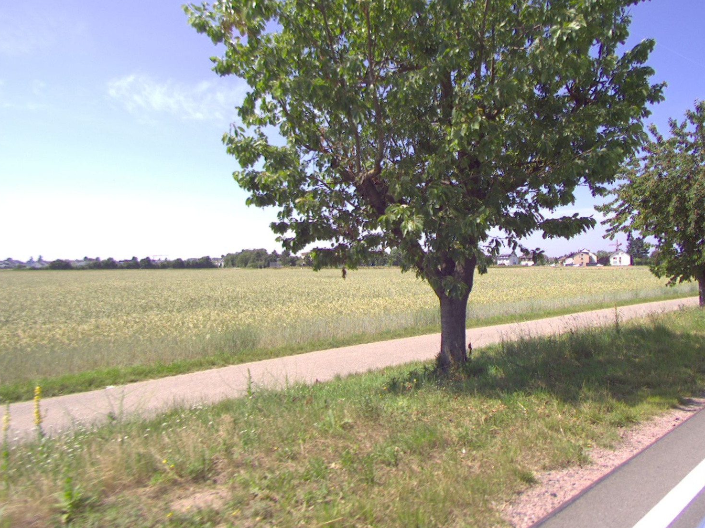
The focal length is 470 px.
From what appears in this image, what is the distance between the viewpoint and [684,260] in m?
16.9

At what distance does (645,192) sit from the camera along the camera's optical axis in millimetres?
17038

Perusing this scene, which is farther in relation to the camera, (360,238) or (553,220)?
(360,238)

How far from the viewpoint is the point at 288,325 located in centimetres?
1329

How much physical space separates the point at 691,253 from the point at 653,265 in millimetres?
2168

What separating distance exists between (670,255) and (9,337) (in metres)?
20.5

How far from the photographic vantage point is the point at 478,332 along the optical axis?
16.0 meters

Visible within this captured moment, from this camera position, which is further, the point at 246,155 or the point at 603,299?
the point at 603,299

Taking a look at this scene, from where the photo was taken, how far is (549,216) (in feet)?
23.3

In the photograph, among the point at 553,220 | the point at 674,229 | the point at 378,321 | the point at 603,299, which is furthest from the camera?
the point at 603,299

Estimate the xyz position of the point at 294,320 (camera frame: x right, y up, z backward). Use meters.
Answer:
(-1.72, -1.61, -14.18)

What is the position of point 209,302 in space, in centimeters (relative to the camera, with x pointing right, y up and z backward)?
(-478, -125, -1596)

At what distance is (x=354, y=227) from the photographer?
7.14 m

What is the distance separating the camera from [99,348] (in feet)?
37.3

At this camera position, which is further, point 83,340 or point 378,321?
point 378,321

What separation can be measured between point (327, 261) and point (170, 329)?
585 centimetres

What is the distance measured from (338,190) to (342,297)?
13395 mm

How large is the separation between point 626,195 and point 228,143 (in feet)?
56.6

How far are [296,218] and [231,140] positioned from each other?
1525 millimetres

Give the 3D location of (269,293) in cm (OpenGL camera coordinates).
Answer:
(-374, -127, -2141)

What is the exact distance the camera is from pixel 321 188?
7826 millimetres

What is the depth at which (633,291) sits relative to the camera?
29.1 m

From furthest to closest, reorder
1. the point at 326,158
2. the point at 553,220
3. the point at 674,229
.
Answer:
the point at 674,229 > the point at 326,158 > the point at 553,220
